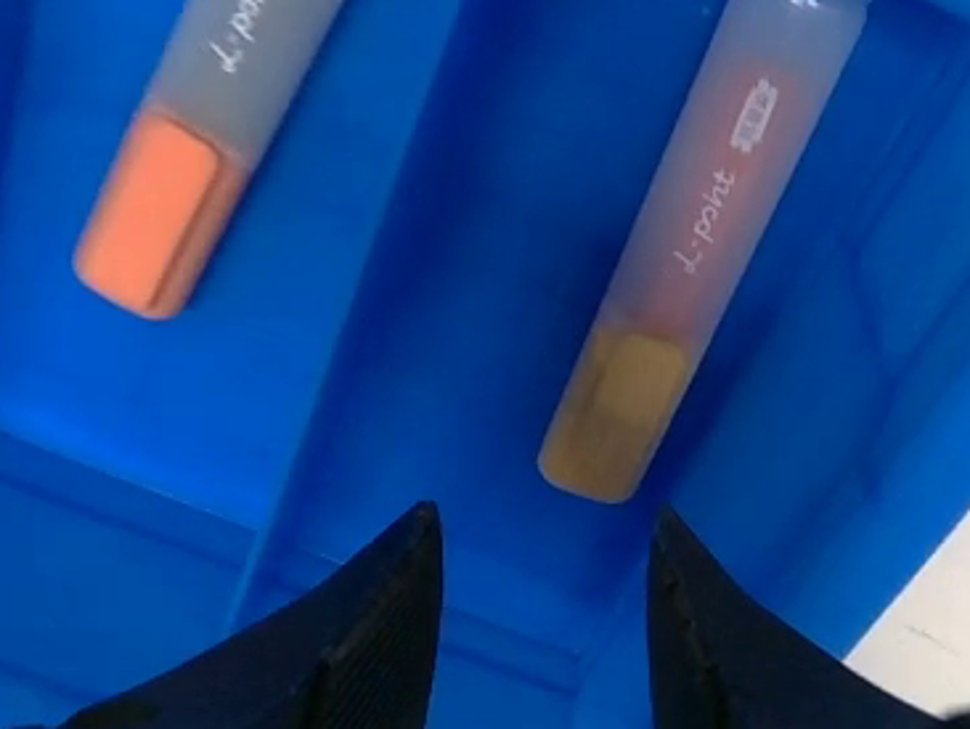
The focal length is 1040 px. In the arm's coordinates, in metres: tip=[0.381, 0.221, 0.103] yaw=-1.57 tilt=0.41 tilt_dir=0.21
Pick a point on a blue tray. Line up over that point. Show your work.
Blue tray: at (17, 494)
Spot straight below the gripper: (588, 331)
Gap right in the picture ≈ -0.129 m
Gap up in the picture ≈ -0.042 m
Picture right, in the arm's axes = (cos(yaw), sin(yaw)) = (cos(-1.57), sin(-1.57)) = (0.001, -1.000)
Picture up, in the arm's axes = (-sin(yaw), cos(yaw)) = (1.000, 0.001)
Move = gap right × picture right + gap up × picture up = -0.129 × (0.001, -1.000) + (-0.042) × (1.000, 0.001) = (-0.042, 0.129) m
Goal = tip + move = (0.381, 0.221) + (-0.042, 0.129) = (0.339, 0.350) m
Distance to move = √((-0.042)² + 0.129²) = 0.136 m
Lined up before moving (within 0.02 m)? 0.136 ≥ 0.02, so no
